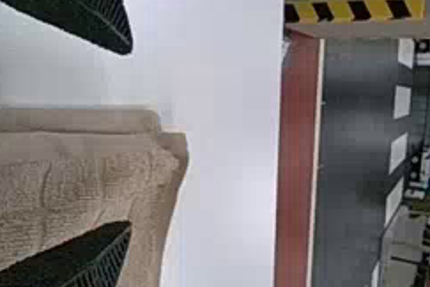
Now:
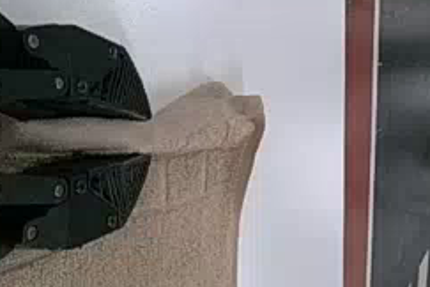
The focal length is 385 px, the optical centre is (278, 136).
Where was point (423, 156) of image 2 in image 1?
[362, 193]
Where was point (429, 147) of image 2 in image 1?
[367, 185]
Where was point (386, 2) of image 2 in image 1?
[330, 46]
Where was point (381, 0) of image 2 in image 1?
[325, 44]
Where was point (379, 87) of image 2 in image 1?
[322, 125]
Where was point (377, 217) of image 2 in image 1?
[317, 252]
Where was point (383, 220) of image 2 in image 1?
[322, 256]
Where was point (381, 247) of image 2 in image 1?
[320, 283]
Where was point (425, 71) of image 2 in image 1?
[365, 112]
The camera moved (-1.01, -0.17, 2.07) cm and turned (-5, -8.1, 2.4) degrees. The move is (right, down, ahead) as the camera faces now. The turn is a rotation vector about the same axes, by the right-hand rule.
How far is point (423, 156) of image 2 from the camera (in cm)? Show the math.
Match in image 1: (362, 193)
Lens distortion: small
Without the rotation = (362, 193) rotated by (5, 8.1, -2.4) degrees = (422, 156)
Disparity in x = 422 - 423 = -1 px, too small to triangulate
Estimated depth ≈ 470.1 cm
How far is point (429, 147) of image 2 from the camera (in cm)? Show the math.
Match in image 1: (367, 185)
Lens distortion: small
Without the rotation = (367, 185) rotated by (5, 8.1, -2.4) degrees = (427, 147)
Disparity in x = 427 - 429 = -2 px, too small to triangulate
Estimated depth ≈ 489.3 cm
